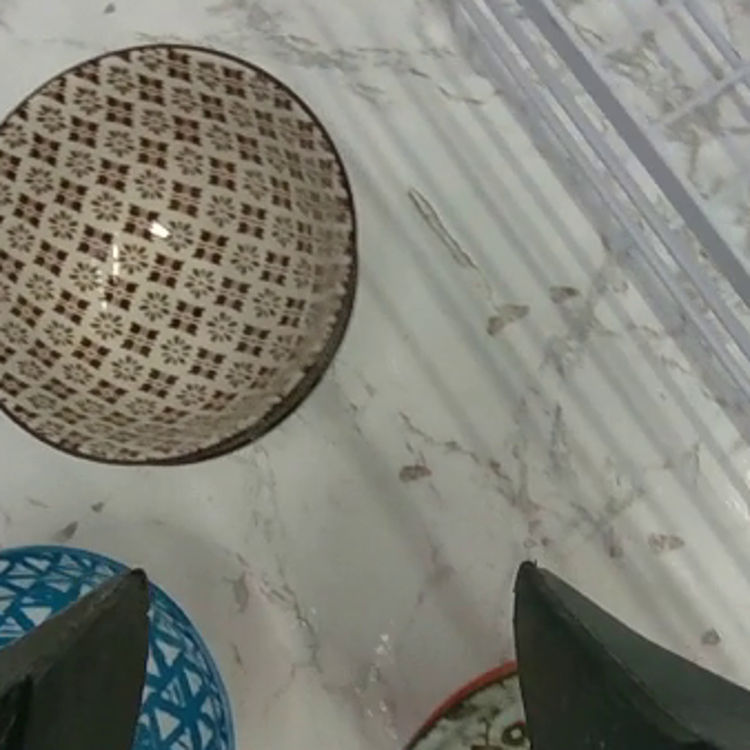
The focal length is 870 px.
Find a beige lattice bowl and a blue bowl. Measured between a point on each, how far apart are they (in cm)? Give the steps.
Beige lattice bowl: pixel (151, 254), depth ≈ 28.6 cm
Blue bowl: pixel (3, 593), depth ≈ 27.3 cm
Offset in the image plane ≈ 11.9 cm
Depth offset = 28.6 − 27.3 = 1.3 cm
Total distance = √(offset in the image plane² + depth offset²) = √(11.9² + 1.3²) = 12.0 cm
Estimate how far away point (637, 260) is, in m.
0.293
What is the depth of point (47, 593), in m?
0.282
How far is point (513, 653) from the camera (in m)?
0.288
